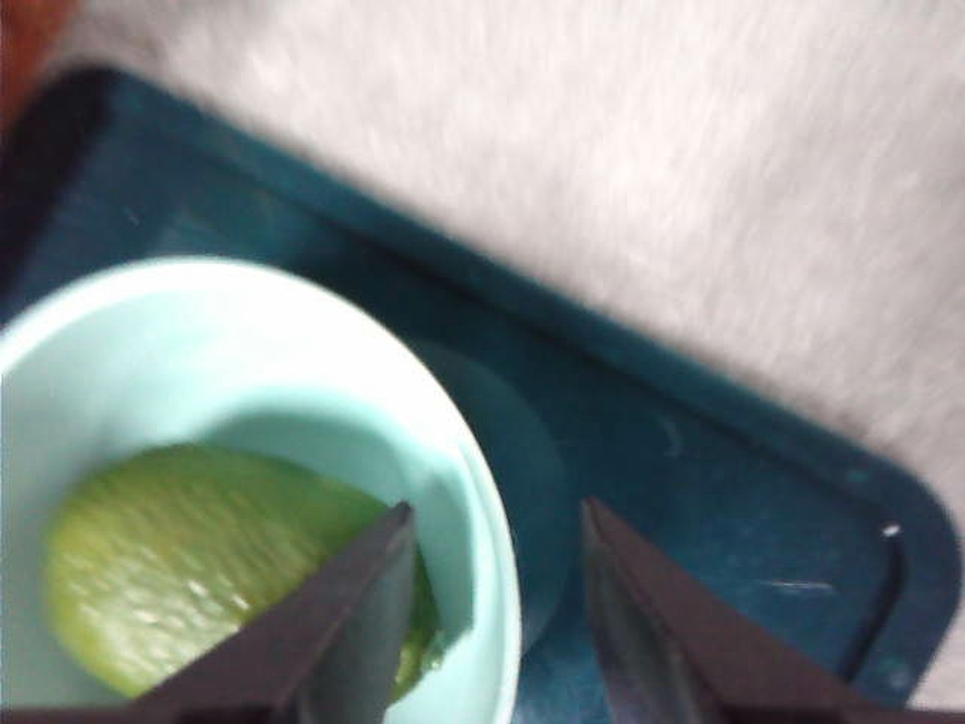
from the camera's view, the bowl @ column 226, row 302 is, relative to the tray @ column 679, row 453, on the left.
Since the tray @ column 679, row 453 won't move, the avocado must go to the right in the image to meet it.
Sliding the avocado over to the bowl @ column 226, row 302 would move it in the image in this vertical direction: up.
